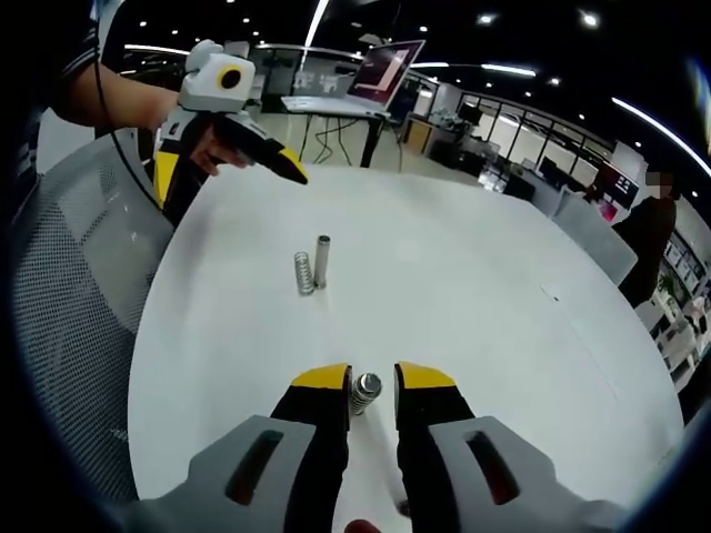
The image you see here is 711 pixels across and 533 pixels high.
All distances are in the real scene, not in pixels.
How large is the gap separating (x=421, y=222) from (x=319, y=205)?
0.185m

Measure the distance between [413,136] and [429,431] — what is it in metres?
5.552

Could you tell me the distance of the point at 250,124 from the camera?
202 mm

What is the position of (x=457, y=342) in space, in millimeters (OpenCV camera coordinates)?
(96, 82, 222)

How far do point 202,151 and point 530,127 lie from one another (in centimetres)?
625.3

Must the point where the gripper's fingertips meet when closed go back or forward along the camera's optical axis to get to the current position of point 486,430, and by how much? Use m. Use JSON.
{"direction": "back", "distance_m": 0.077}

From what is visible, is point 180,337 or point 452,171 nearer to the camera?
point 180,337

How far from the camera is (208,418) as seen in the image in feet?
0.374

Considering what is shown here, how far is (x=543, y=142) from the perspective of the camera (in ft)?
12.021

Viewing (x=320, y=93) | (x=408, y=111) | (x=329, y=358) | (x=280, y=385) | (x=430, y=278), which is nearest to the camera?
(x=280, y=385)

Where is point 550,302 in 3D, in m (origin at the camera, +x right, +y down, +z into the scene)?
(0.331, 0.069, 0.320)

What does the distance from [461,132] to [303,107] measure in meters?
5.063

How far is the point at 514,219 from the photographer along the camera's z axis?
62.2 cm

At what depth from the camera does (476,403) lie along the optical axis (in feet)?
0.552

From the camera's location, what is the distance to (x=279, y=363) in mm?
168

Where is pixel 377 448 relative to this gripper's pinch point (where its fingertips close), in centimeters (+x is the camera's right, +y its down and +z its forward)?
(0.5, 7.0, 0.5)

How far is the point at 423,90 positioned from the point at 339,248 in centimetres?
627.7

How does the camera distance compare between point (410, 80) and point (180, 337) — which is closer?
point (180, 337)

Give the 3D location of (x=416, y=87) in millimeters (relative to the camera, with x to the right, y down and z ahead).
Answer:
(1269, -4391, 4530)

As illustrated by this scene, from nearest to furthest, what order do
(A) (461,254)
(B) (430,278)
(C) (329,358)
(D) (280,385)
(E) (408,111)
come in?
(D) (280,385)
(C) (329,358)
(B) (430,278)
(A) (461,254)
(E) (408,111)

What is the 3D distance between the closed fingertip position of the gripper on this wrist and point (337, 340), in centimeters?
7.9

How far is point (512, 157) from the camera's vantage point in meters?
4.405

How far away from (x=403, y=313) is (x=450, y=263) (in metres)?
0.138

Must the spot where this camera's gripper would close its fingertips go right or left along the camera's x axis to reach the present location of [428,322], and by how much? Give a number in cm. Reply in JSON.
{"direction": "right", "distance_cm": 6.3}

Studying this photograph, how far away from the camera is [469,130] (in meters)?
4.209

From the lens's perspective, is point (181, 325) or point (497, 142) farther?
point (497, 142)

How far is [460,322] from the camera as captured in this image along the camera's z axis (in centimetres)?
24.5
